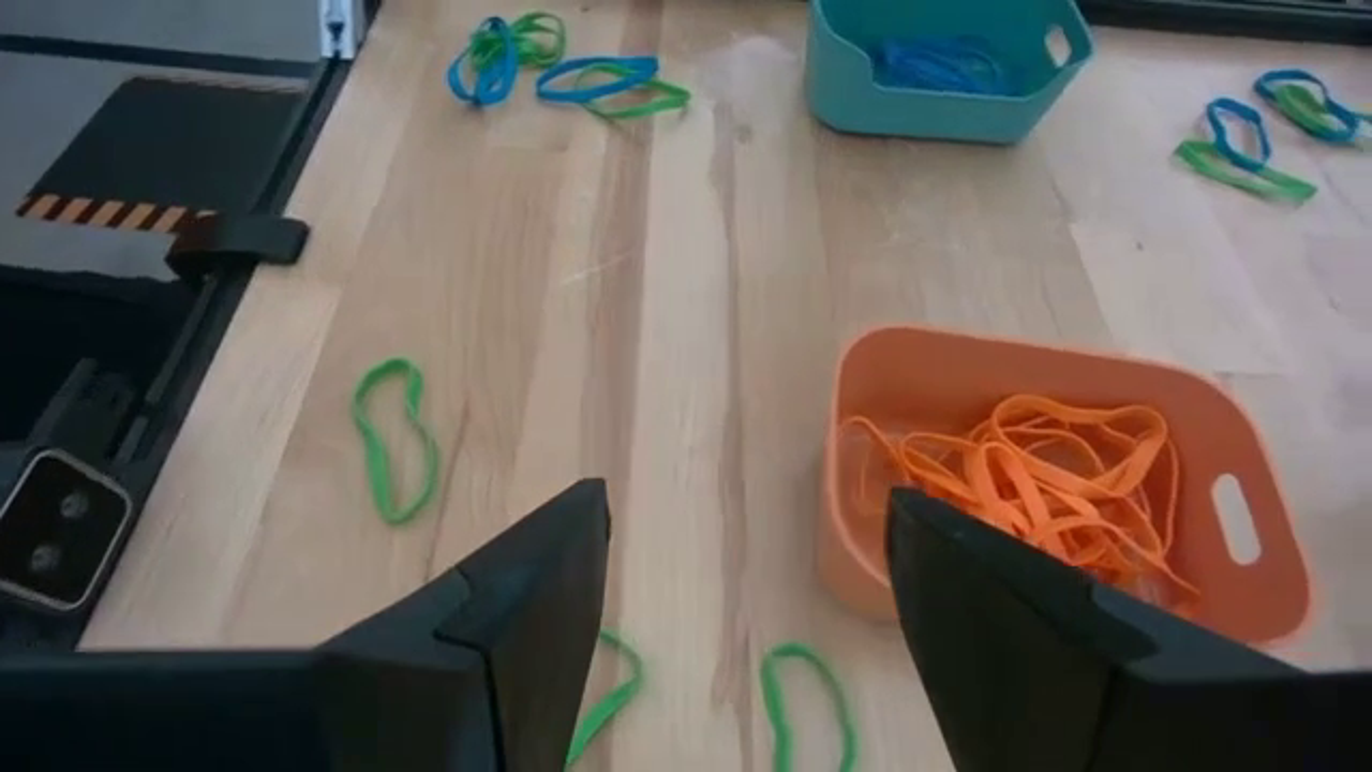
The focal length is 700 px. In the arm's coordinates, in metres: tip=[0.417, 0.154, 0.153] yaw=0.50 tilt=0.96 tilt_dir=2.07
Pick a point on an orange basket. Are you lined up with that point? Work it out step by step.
Orange basket: pixel (927, 378)
Where the gripper would land, going straight down: (715, 702)
Offset right in the image ≈ 0.085 m
Offset up in the image ≈ 0.113 m
Image right, in the arm's axes = (cos(yaw), sin(yaw)) = (cos(0.50), sin(0.50)) = (0.878, 0.479)
Image up, in the arm's axes = (-sin(yaw), cos(yaw)) = (-0.479, 0.878)
Move = offset right · image right + offset up · image up = 0.085 · (0.878, 0.479) + 0.113 · (-0.479, 0.878) = (0.021, 0.140) m
Target = tip + move = (0.417, 0.154) + (0.021, 0.140) = (0.438, 0.294) m
Length of the move = √(0.021² + 0.140²) = 0.142 m
Lined up (within 0.02 m)? 0.142 ≥ 0.02, so no
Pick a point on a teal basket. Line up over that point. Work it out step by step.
Teal basket: pixel (860, 106)
Where the gripper would land, going straight down: (715, 702)
Offset right in the image ≈ 0.087 m
Offset up in the image ≈ 0.307 m
Image right, in the arm's axes = (cos(yaw), sin(yaw)) = (cos(0.50), sin(0.50)) = (0.878, 0.479)
Image up, in the arm's axes = (-sin(yaw), cos(yaw)) = (-0.479, 0.878)
Move = offset right · image right + offset up · image up = 0.087 · (0.878, 0.479) + 0.307 · (-0.479, 0.878) = (-0.071, 0.311) m
Target = tip + move = (0.417, 0.154) + (-0.071, 0.311) = (0.346, 0.465) m
Length of the move = √((-0.071)² + 0.311²) = 0.319 m
Lined up before moving (within 0.02 m)? 0.319 ≥ 0.02, so no
